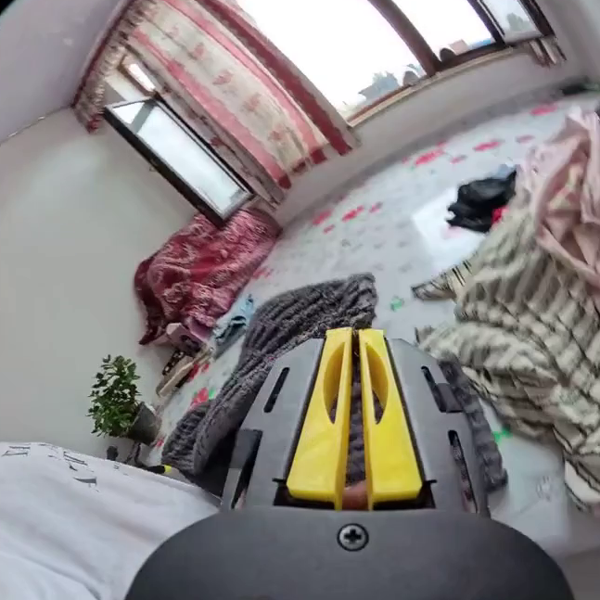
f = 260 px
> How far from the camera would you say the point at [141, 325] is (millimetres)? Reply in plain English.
The depth of the point at [141, 325] is 1884 millimetres.
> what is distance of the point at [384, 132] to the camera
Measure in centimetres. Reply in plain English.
The point at [384, 132] sits 166.1 centimetres from the camera.
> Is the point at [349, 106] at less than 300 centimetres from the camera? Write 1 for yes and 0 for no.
1
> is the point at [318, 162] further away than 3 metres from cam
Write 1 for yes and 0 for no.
0
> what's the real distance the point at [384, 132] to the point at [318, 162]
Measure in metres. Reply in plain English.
Between the point at [384, 132] and the point at [318, 162], the distance is 0.551 metres.
